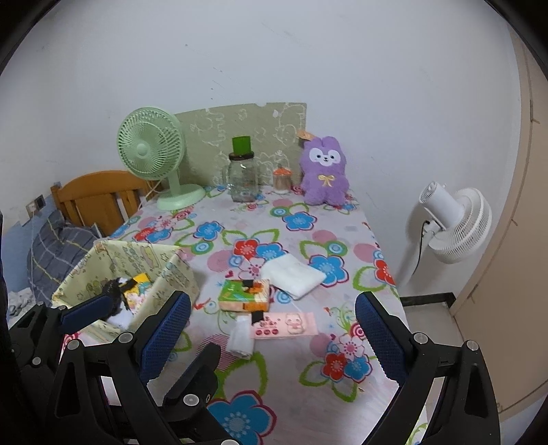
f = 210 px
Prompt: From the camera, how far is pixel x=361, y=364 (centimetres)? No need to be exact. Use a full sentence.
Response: The camera sees pixel x=361, y=364 at a depth of 22 centimetres.

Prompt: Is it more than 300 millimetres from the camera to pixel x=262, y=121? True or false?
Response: True

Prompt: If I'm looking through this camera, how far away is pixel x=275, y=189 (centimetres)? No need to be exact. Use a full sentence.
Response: Pixel x=275, y=189 sits 65 centimetres from the camera.

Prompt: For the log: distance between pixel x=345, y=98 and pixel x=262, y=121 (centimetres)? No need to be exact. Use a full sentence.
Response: The distance separating pixel x=345, y=98 and pixel x=262, y=121 is roughly 27 centimetres.

